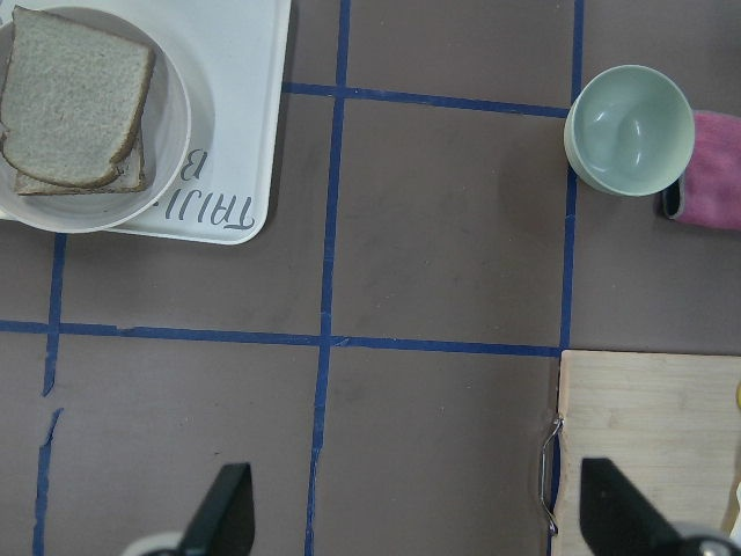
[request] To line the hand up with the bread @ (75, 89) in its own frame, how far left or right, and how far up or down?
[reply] 26.0 centimeters to the left, then 18.2 centimeters up
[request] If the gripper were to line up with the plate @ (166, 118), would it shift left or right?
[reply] Left
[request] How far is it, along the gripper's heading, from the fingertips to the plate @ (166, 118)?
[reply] 35.6 centimeters
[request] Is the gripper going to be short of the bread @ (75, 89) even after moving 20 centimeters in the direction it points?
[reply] Yes
